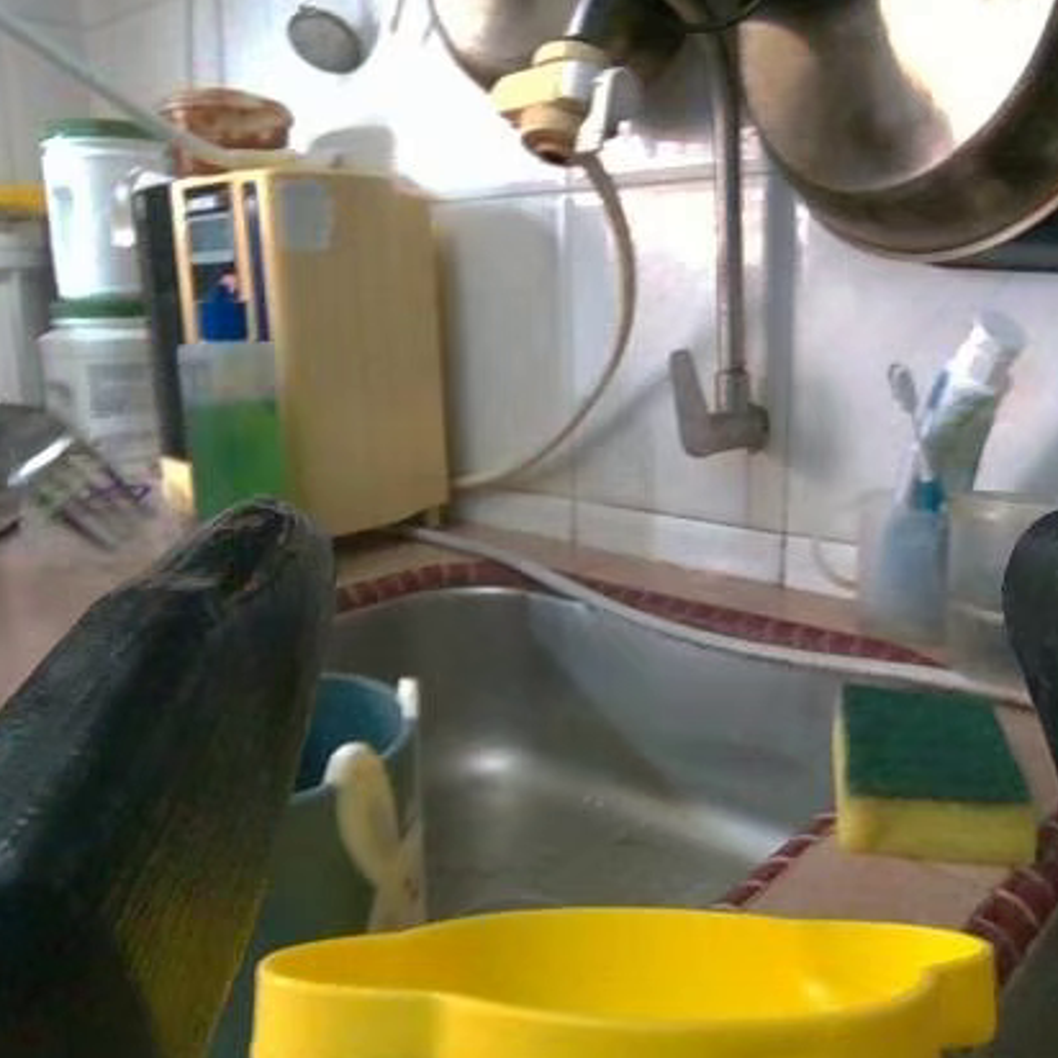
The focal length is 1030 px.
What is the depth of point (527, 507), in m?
0.861
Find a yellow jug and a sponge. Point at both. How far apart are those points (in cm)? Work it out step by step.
Yellow jug: at (520, 1015), depth ≈ 16.0 cm
Sponge: at (930, 784), depth ≈ 38.0 cm
Difference across the image ≈ 13.6 cm
Depth difference = 38.0 − 16.0 = 22.0 cm
Distance = √(difference across the image² + depth difference²) = √(13.6² + 22.0²) = 25.9 cm
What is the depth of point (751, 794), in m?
0.641
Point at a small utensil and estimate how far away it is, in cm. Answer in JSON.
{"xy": [327, 44], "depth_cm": 88.2}
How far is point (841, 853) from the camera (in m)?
0.382
